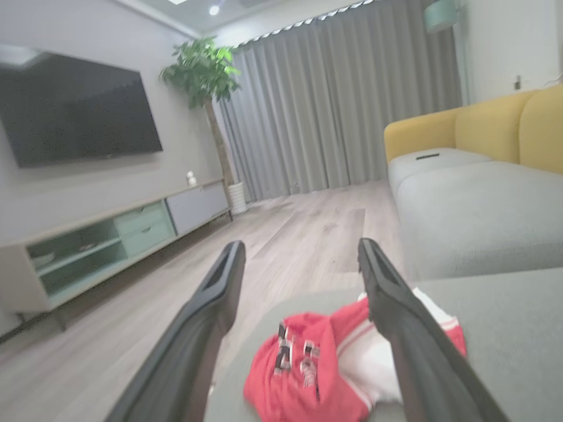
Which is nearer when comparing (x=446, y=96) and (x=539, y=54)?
(x=539, y=54)

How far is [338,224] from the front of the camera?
2.28 meters

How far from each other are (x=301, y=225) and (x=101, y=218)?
144.6cm

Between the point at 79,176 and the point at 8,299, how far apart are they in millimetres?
925

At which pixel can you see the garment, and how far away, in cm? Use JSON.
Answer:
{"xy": [311, 368], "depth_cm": 28.9}

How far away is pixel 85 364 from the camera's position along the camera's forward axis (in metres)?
1.19

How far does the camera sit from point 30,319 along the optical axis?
1713mm

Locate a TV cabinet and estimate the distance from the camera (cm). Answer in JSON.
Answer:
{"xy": [100, 245], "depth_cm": 184.2}

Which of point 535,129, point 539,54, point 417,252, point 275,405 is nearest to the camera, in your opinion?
point 275,405

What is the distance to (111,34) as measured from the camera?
2.59 metres

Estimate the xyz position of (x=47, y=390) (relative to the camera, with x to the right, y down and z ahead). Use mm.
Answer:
(-894, 685, 1068)

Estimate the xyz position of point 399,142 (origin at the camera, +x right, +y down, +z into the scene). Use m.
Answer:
(1.188, -0.698, 2.843)

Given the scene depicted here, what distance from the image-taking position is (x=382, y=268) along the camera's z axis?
90mm

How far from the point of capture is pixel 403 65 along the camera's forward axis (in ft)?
11.28

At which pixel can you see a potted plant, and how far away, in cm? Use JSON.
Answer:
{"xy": [200, 71], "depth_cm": 319.1}

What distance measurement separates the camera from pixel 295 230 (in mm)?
2407

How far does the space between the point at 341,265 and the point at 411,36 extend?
324.3cm

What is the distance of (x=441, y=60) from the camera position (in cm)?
329.9

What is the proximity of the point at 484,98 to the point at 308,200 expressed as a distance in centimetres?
207.0

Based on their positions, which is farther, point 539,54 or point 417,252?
point 539,54
